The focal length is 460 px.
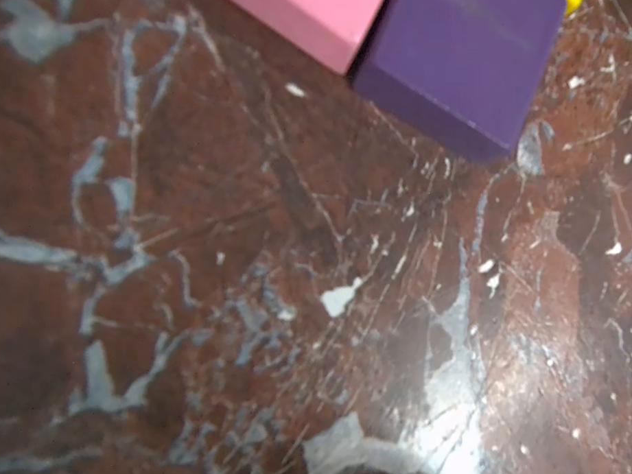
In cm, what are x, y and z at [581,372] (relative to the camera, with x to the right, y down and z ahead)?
(6.3, 3.0, 9.7)

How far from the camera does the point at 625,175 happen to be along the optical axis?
0.099 m

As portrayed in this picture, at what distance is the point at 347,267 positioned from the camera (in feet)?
0.297

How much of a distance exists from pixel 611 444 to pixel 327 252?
3.30 inches

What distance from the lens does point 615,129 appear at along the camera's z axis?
98 mm

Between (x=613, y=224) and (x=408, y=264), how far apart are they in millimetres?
53

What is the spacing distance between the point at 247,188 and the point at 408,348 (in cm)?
4.2

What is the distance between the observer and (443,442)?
92mm

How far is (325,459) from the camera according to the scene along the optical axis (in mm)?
89

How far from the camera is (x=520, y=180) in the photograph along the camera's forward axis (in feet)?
0.313

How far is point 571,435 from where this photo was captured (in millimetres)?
96

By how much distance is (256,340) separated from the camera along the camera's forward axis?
0.291 feet

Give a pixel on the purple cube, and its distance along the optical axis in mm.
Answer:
(464, 30), 78 mm

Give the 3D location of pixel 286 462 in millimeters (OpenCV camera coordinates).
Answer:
(-5, 40, 89)

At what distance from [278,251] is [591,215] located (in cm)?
7.1
